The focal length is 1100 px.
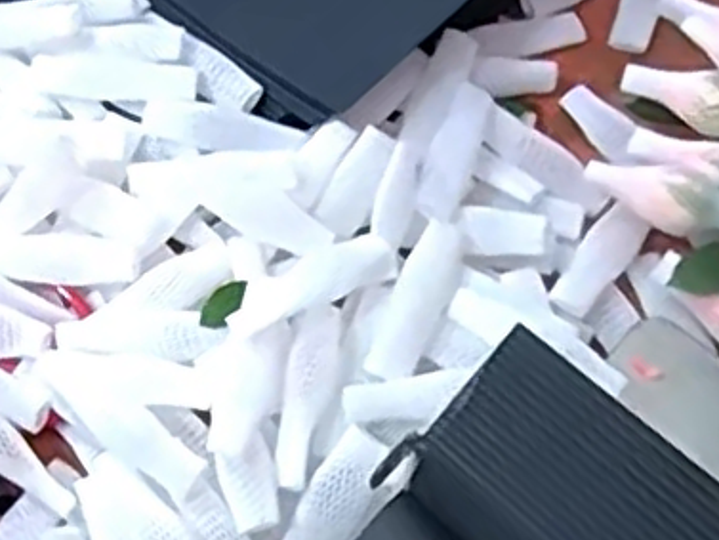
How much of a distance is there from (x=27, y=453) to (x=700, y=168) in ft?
1.215

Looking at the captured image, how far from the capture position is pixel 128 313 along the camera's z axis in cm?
53.9

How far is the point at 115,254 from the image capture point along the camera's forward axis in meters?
0.559

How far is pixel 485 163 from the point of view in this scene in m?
0.612

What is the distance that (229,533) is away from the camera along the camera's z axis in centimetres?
49.7

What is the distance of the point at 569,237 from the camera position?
59.7 cm

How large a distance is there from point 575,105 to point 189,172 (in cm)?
22.7

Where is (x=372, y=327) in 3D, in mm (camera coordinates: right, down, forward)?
(5, 28, 542)

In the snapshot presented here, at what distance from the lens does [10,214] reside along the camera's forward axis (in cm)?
56.2

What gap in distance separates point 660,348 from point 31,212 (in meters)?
0.328

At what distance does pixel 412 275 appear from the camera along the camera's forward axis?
55.3cm

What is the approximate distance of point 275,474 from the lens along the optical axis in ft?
1.645

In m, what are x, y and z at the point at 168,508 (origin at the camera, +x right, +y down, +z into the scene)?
(-0.089, 0.110, 0.505)

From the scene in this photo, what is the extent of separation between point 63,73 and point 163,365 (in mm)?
174

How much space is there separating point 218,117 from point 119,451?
18.2cm

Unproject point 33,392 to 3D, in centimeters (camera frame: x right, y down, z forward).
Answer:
(-16.1, 6.0, 52.8)

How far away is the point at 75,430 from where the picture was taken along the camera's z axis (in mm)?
527
